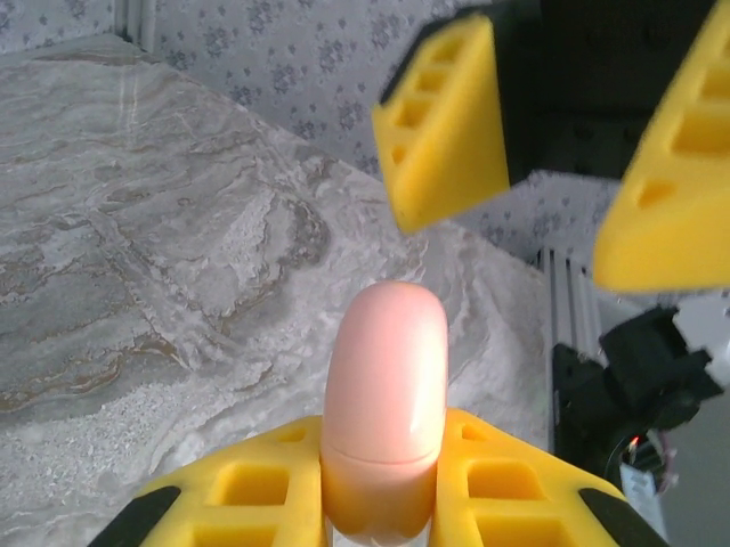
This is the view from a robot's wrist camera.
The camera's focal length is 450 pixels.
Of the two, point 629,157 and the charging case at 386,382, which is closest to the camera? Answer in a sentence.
Out of point 629,157 and the charging case at 386,382, closest to the camera is the charging case at 386,382.
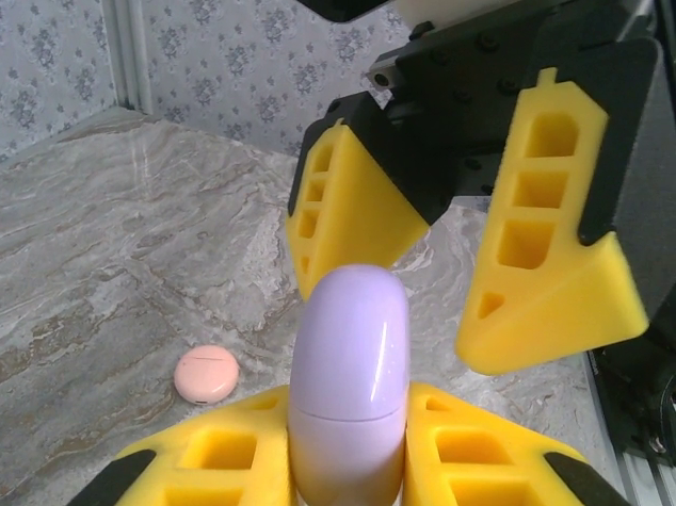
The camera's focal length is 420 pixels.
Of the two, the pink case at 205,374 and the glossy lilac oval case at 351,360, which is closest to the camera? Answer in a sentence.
Out of the pink case at 205,374 and the glossy lilac oval case at 351,360, closest to the camera is the glossy lilac oval case.
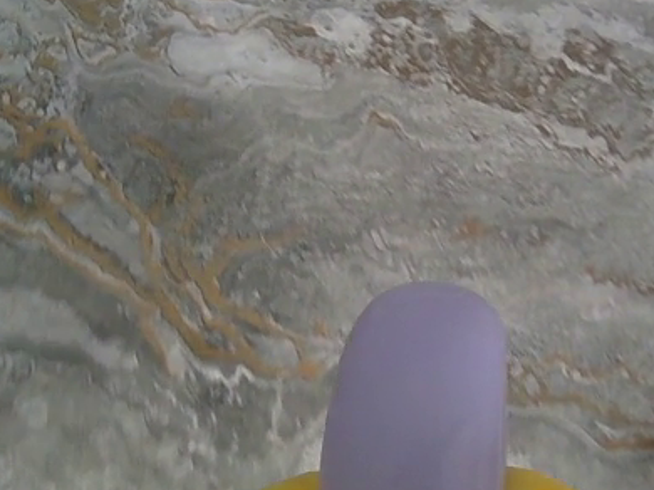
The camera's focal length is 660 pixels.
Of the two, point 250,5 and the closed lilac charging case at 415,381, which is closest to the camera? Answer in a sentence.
Out of point 250,5 and the closed lilac charging case at 415,381, closest to the camera is the closed lilac charging case at 415,381.
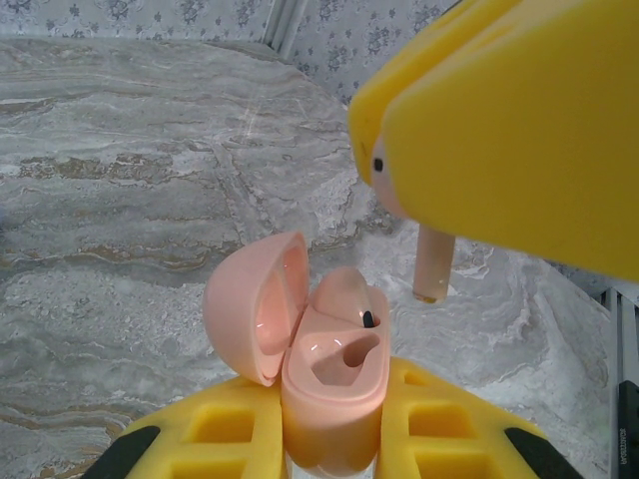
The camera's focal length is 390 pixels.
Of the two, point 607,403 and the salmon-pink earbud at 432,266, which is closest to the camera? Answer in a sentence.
Out of point 607,403 and the salmon-pink earbud at 432,266, closest to the camera is the salmon-pink earbud at 432,266.
